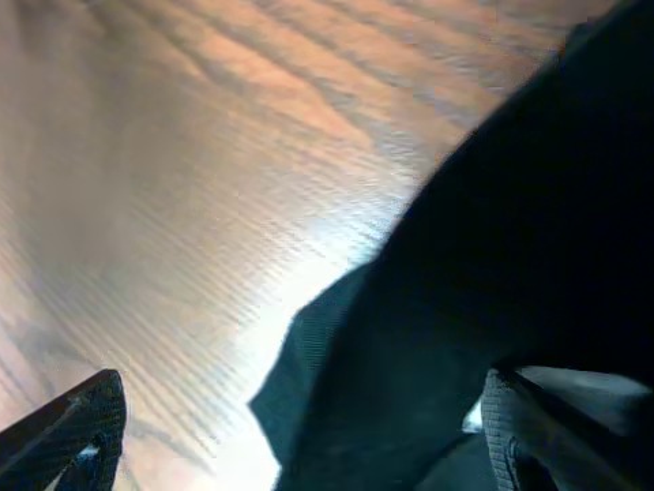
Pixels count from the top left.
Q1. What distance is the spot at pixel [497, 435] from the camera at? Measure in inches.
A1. Around 3.4 in

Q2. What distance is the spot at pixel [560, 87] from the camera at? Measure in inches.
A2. Around 5.4 in

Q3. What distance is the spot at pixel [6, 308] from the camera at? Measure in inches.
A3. Around 12.0 in

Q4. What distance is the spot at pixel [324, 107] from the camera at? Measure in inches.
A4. Around 6.8 in

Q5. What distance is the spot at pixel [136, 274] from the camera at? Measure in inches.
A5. Around 9.3 in

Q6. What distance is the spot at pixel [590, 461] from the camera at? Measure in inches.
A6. Around 2.5 in

